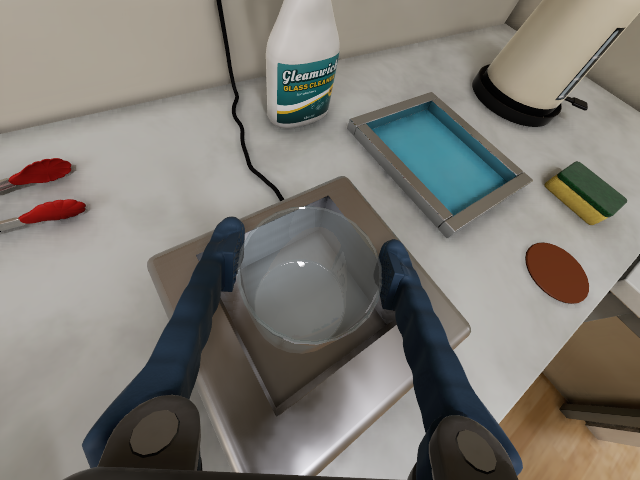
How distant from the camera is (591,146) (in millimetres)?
528

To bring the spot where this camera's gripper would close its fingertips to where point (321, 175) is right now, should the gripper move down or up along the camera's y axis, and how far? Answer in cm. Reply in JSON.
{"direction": "up", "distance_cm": 10.2}

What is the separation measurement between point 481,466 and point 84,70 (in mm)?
515

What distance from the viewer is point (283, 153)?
1.291 feet

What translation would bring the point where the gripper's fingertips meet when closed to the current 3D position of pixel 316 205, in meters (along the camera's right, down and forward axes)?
(0.002, -0.038, 0.056)

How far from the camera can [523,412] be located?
1.084 metres

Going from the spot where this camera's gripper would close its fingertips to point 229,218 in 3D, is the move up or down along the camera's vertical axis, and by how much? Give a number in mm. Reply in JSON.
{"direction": "up", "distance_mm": 20}

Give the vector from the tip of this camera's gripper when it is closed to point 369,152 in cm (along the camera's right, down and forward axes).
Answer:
(8.4, -14.7, 24.2)

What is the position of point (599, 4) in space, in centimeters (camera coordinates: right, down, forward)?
(40.7, -34.3, 38.3)

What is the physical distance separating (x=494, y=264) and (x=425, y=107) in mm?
315

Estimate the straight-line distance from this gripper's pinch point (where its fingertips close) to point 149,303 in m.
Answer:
0.201

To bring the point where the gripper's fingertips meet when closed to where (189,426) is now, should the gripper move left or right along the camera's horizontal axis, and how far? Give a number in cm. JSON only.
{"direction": "left", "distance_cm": 2.5}

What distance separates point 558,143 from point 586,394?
1.134 meters

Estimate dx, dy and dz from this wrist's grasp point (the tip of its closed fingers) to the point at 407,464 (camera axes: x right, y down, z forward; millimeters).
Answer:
(84, 196, 62)

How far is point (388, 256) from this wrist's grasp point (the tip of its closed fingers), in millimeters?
50

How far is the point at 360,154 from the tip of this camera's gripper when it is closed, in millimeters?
288

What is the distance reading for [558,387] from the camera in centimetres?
113.9

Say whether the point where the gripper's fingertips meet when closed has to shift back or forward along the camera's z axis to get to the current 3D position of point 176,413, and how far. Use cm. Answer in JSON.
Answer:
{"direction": "back", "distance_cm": 11.5}

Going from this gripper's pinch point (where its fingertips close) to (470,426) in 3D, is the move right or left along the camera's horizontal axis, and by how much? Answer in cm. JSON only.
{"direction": "right", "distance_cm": 4.6}

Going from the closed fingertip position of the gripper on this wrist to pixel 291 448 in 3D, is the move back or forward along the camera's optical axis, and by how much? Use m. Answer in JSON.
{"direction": "back", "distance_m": 0.033}
